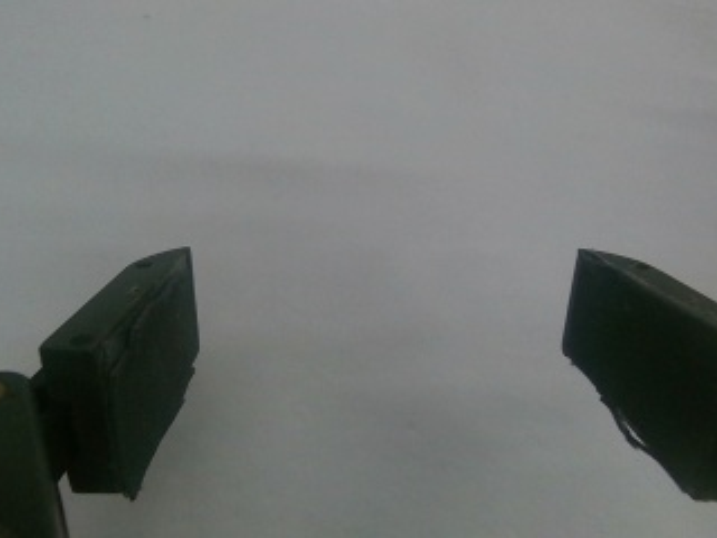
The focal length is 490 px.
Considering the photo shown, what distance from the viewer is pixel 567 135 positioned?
0.642ft

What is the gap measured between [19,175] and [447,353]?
127 mm

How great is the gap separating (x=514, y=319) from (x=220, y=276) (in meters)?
0.085

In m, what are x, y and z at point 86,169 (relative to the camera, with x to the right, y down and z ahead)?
(-0.078, -0.029, 0.135)

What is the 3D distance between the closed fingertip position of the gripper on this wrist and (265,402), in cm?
4.0

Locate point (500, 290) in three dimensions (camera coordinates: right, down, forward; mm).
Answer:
(43, 6, 149)

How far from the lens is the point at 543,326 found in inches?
5.74

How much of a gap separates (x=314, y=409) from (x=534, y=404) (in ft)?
0.194

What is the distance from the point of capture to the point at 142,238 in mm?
129

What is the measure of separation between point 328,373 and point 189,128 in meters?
0.089

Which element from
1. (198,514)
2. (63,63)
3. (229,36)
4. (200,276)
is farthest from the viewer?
(229,36)

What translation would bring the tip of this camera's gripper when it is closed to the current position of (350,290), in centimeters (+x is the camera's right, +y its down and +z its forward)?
(-0.6, 0.4, 2.4)

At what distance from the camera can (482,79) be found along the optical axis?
0.201 meters

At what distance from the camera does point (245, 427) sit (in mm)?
111

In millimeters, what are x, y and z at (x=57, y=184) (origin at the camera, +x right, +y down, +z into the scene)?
(-84, -23, 130)

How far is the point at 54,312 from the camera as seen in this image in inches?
4.47

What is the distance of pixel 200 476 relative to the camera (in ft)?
0.339

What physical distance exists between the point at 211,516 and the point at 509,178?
14.1cm

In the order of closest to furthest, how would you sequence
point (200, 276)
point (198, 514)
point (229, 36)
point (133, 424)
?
point (133, 424)
point (198, 514)
point (200, 276)
point (229, 36)

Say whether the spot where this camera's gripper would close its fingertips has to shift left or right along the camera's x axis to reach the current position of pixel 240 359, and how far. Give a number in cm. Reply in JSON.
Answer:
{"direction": "left", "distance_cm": 3.3}

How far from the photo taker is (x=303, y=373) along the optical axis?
12.1 cm

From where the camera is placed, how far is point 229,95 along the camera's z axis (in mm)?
162

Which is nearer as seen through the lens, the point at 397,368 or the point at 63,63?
the point at 397,368

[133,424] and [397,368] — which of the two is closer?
[133,424]

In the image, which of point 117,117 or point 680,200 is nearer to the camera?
point 117,117

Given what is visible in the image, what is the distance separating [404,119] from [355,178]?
0.036 m

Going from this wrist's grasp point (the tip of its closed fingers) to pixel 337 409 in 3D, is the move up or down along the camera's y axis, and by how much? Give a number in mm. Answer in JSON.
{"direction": "down", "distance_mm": 32}
